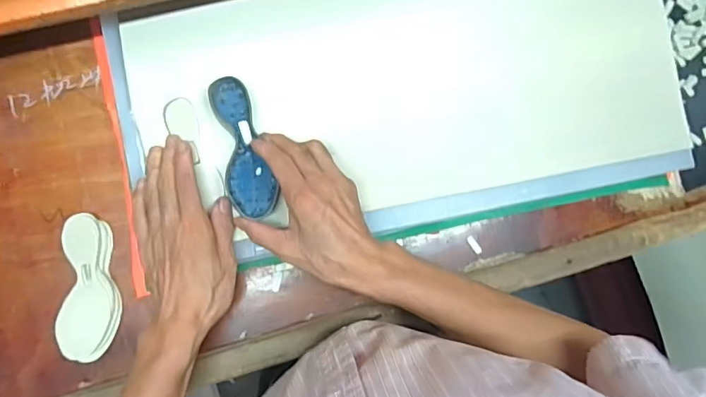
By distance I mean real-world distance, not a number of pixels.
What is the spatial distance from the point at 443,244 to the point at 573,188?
0.153 meters

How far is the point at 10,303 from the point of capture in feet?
1.651

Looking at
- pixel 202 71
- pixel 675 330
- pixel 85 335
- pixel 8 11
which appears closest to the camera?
pixel 8 11

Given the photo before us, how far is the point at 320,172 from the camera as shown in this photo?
439mm

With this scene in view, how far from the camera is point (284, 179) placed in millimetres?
421

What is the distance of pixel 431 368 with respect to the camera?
1.134 feet

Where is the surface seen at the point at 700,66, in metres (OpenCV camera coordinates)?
(0.427, -0.162, 0.608)

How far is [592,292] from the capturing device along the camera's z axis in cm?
136.2

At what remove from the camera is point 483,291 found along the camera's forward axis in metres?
0.431

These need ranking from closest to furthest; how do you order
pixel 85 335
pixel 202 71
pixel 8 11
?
pixel 8 11 → pixel 85 335 → pixel 202 71

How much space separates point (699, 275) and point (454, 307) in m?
1.574

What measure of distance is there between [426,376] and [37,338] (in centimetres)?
40.8

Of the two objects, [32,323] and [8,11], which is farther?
[32,323]

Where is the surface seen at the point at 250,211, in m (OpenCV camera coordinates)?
(-0.098, 0.012, 0.471)

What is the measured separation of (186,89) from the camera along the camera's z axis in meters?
0.574

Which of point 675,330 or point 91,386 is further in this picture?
point 675,330

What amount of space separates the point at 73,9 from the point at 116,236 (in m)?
0.226

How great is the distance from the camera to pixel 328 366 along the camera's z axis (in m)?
0.380

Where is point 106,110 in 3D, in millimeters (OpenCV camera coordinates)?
(-258, -92, 518)

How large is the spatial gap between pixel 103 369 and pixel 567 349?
1.480ft

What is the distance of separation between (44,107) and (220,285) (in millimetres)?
274

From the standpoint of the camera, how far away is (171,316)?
0.437 m

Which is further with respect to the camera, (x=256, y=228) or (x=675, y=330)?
(x=675, y=330)
